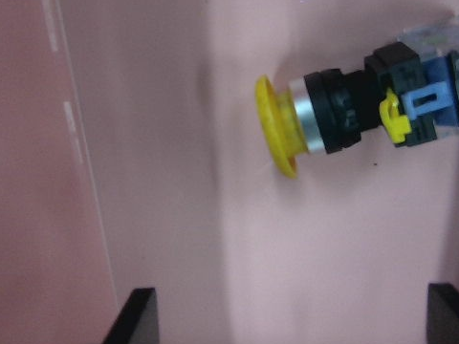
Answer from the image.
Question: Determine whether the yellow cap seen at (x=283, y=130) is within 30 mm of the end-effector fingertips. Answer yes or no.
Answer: No.

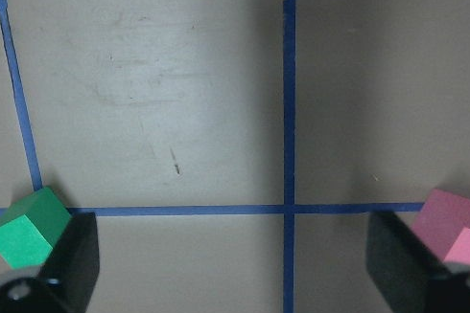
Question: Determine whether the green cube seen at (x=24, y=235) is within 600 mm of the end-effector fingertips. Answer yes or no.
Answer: Yes.

